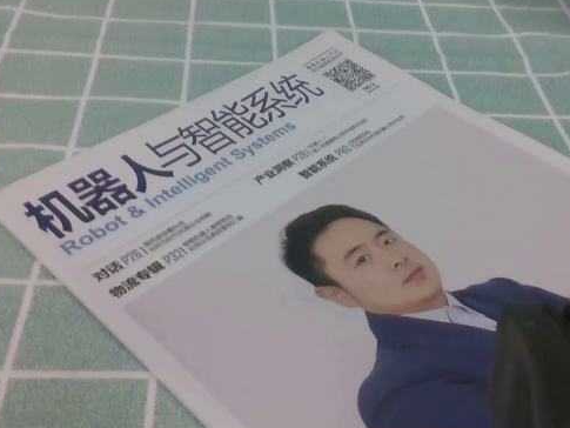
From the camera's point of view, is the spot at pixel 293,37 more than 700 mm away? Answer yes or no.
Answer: no
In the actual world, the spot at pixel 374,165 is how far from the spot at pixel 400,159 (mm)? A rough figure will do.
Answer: approximately 14 mm
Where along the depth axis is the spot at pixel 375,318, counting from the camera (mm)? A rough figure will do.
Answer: approximately 267 mm
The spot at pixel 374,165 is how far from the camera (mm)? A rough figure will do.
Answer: approximately 331 mm
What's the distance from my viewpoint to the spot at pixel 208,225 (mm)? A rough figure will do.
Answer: approximately 296 mm
